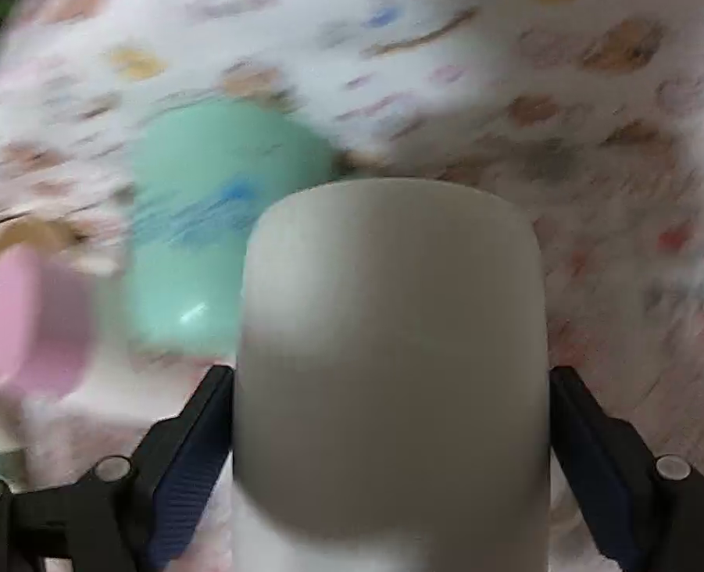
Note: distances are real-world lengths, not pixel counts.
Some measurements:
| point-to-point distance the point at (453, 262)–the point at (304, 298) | 31 millimeters. |
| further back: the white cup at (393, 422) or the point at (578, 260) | The point at (578, 260). |
